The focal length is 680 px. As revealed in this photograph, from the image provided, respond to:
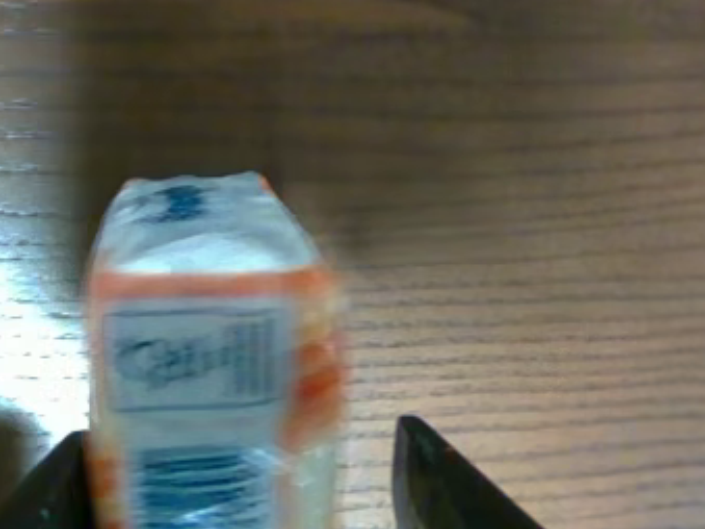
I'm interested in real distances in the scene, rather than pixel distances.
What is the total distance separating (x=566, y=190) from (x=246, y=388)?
0.084 m

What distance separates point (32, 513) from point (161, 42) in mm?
73

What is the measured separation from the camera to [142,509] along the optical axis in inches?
2.78

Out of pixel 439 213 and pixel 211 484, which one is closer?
pixel 211 484

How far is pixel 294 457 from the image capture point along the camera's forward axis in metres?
0.073

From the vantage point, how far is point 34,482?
0.073m

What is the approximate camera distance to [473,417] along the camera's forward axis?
0.463ft

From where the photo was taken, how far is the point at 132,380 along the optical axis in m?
0.068

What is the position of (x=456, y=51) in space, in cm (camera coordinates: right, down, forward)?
(1.7, -3.7, 11.9)

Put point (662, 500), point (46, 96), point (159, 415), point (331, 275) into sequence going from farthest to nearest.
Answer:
point (662, 500), point (331, 275), point (46, 96), point (159, 415)

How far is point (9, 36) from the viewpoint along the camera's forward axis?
0.098m

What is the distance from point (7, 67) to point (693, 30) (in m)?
0.119

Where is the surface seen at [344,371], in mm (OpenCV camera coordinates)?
(-2, 20, 130)

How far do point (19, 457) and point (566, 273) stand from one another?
10.8 cm

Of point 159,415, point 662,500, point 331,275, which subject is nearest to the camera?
point 159,415

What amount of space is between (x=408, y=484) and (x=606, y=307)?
0.069 meters

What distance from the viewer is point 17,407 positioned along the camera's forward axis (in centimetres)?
11.4

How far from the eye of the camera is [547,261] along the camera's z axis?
136 millimetres

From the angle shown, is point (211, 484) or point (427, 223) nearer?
point (211, 484)

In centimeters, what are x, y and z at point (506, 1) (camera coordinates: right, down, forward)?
(2.6, -4.5, 11.9)

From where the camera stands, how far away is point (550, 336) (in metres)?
0.140

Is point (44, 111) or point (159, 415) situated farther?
point (44, 111)

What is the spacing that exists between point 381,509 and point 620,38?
9.9cm
